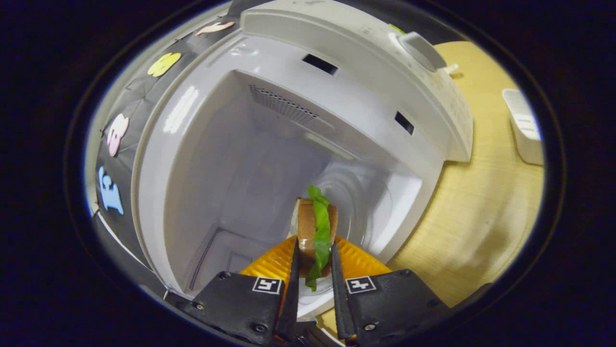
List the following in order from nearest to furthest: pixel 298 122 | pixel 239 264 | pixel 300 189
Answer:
pixel 298 122 < pixel 239 264 < pixel 300 189

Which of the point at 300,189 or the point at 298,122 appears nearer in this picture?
the point at 298,122

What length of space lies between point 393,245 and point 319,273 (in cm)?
8.4

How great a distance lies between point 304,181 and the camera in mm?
343

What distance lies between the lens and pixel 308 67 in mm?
70

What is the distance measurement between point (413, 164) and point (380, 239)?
0.296 feet

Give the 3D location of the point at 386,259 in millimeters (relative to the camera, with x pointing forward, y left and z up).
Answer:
(133, -86, -104)

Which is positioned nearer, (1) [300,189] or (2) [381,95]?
(2) [381,95]

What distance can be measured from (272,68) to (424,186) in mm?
161

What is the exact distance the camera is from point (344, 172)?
0.244 m

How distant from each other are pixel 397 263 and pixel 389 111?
180 mm

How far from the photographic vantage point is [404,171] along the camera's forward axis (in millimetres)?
119

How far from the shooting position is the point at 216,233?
27.6cm

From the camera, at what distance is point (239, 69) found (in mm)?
62

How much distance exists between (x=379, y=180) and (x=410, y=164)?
66 mm

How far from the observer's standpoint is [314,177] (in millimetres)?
345

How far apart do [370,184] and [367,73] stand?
0.144m

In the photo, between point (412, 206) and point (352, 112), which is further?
point (412, 206)

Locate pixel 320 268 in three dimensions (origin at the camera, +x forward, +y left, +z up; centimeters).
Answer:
(10.2, -0.8, -8.2)

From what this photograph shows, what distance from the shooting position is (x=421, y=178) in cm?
11.2

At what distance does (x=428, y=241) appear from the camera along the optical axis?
0.114 m

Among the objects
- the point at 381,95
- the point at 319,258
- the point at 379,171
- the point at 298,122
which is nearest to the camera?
the point at 381,95

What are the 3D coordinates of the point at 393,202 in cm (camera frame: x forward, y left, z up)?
(14.0, -8.7, -2.9)
